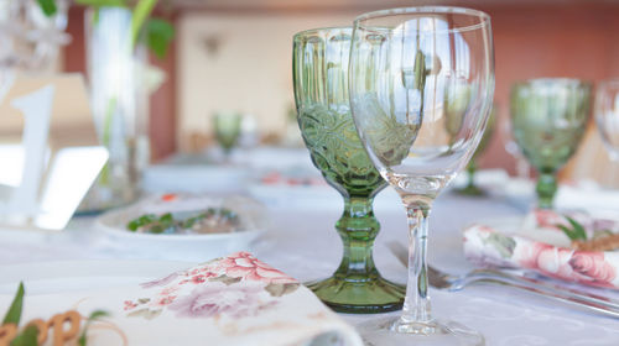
1. Figure out the depth difference between the blurred background glass @ [549, 126] and the closer goblet foot @ [359, 294]
Roughly 363 millimetres.
2. Find the distance between point [337, 85] and the camera.
Roughly 618 millimetres.
3. How far does the camera sit from point [60, 215]?
Roughly 819 millimetres.
4. Find out if point [199, 241] is farther than 560 millimetres from the camera
Answer yes or no.
Yes.
5. the depth at point [376, 92]?
Roughly 545 millimetres.
6. what is distance between the goblet foot @ [359, 294] and the blurred background glass @ [549, 126]
Roughly 446 millimetres.
